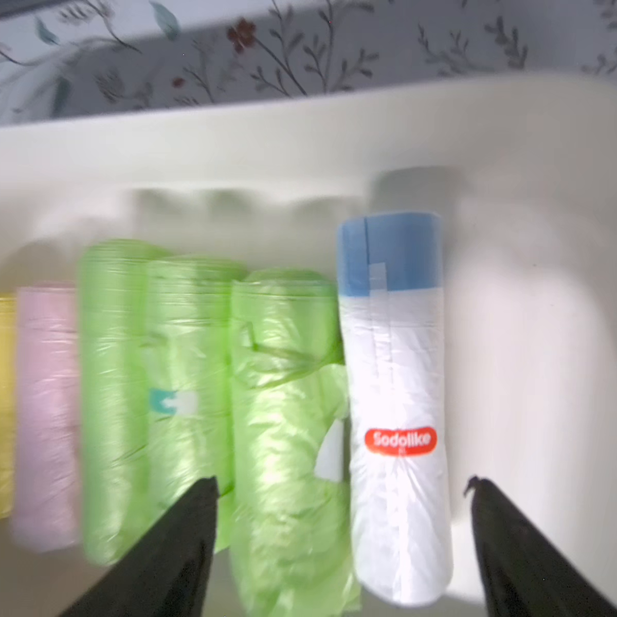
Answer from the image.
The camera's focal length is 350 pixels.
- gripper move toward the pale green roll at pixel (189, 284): 0.073 m to the left, then 0.025 m up, then 0.081 m forward
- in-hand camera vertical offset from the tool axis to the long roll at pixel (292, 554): 0.066 m down
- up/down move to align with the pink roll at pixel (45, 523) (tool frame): 0.101 m down
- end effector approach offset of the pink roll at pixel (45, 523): 0.057 m
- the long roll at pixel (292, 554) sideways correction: 0.024 m to the left
